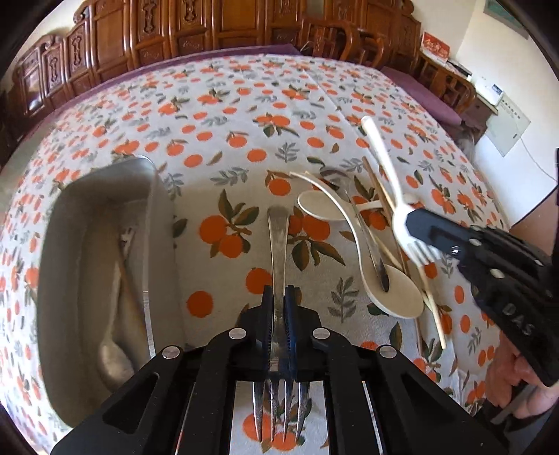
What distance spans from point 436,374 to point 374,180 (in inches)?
8.34

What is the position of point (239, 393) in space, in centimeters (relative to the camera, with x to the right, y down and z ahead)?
(-2.8, 11.0, 12.2)

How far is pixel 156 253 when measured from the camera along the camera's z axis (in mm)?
120

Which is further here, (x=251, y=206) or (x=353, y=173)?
(x=353, y=173)

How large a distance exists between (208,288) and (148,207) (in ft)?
0.244

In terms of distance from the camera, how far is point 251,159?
0.218 metres

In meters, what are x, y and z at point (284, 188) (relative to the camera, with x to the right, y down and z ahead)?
(0.005, -0.048, 0.204)

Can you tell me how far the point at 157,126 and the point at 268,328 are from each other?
301mm

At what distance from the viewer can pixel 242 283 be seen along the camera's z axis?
0.523 feet

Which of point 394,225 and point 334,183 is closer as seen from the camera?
point 394,225

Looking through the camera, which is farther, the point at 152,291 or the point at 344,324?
the point at 344,324

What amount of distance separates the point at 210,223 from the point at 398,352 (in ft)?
0.543

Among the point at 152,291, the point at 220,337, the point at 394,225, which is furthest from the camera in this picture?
the point at 394,225

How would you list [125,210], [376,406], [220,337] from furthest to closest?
1. [125,210]
2. [220,337]
3. [376,406]

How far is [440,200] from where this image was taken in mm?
228

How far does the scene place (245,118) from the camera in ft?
0.834

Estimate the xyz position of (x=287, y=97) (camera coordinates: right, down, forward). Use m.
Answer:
(0.012, -0.224, 0.291)

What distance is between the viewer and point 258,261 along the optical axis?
0.169 metres

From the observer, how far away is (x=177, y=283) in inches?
6.04

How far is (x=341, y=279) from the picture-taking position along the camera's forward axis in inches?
6.61

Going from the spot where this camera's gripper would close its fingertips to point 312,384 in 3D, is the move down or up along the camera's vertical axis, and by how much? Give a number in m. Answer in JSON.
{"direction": "down", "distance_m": 0.072}

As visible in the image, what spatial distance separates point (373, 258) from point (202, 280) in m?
0.141

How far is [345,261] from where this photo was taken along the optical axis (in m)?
0.175

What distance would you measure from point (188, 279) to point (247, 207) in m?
0.082

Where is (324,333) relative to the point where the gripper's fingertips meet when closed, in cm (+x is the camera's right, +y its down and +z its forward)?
(1.8, 0.4, -5.1)

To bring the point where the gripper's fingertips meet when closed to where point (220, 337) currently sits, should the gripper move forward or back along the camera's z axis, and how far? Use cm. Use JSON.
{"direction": "back", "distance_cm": 5.4}

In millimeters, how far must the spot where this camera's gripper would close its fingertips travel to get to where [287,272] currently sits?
38
